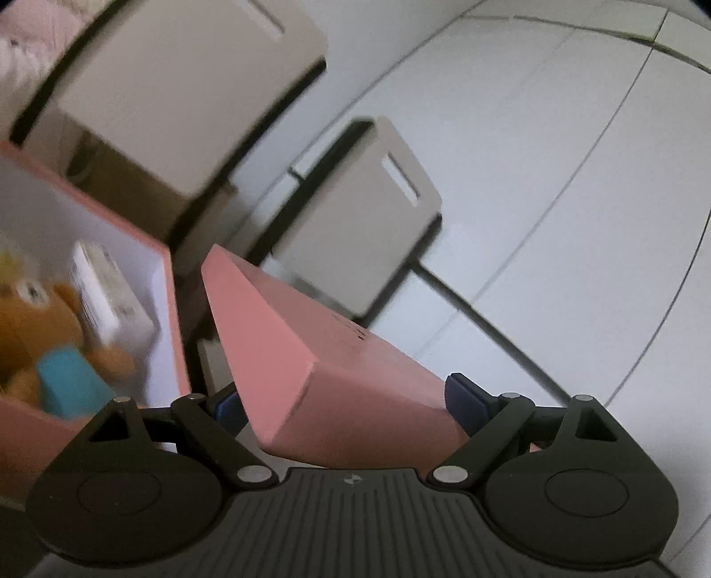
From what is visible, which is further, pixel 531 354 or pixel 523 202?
pixel 523 202

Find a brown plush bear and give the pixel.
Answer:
(40, 320)

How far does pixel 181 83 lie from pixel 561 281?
29.27 inches

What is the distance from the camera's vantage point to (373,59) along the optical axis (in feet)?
4.107

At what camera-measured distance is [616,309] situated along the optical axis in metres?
0.491

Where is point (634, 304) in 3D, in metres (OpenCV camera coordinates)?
(0.541, 0.011, 0.469)

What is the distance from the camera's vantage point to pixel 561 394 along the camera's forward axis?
49.8 centimetres

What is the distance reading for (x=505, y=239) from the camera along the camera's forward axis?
68.3 centimetres

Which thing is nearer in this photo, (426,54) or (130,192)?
(130,192)

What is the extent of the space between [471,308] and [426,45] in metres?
1.412

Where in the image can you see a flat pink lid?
(338,365)

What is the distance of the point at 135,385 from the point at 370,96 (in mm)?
1445

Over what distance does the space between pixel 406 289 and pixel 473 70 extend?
3.069 ft

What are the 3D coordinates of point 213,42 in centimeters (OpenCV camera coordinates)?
(-19.5, -35.9, 33.1)

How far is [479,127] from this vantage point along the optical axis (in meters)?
0.861

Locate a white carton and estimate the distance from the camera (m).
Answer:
[111,303], 0.254 m

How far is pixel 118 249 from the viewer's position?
350 mm

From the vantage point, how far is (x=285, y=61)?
1.326ft

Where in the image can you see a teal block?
[71,383]

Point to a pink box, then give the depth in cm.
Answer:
(167, 285), 34.1 cm

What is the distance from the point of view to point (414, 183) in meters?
0.674

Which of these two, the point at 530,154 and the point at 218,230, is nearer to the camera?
the point at 530,154
